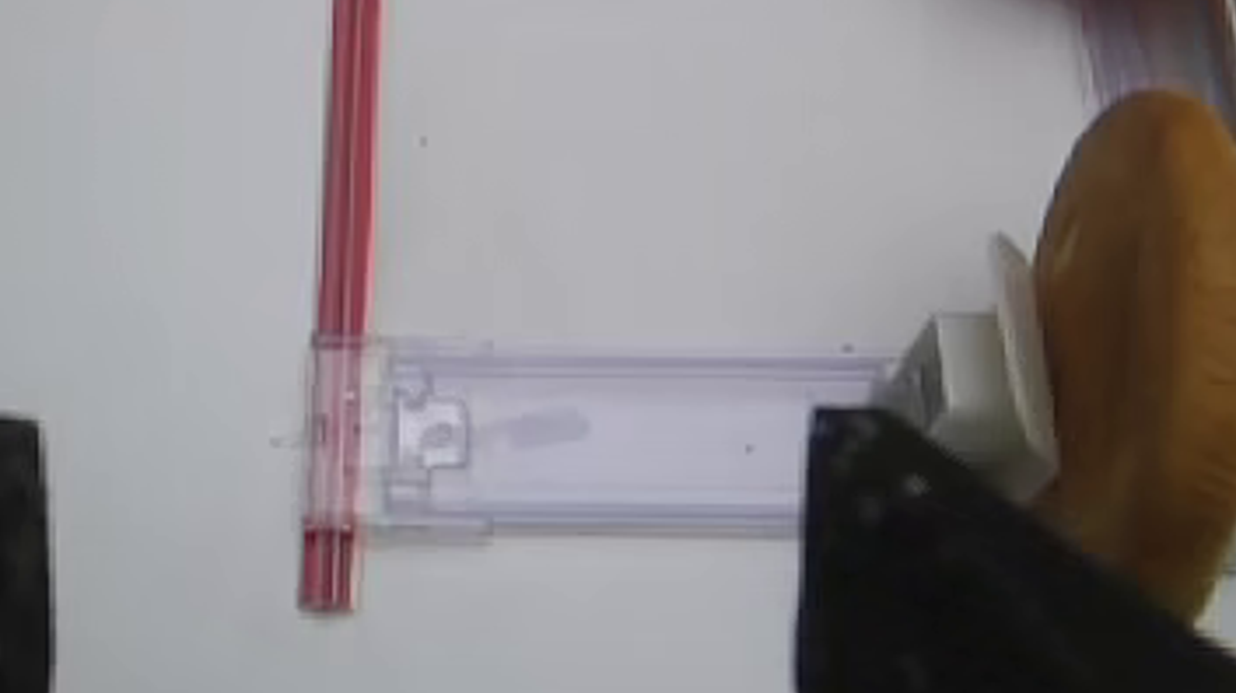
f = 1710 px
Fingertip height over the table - 21.2 centimetres
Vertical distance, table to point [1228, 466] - 8.5 centimetres
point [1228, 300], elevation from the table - 9.4 centimetres
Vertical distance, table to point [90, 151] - 0.0 centimetres
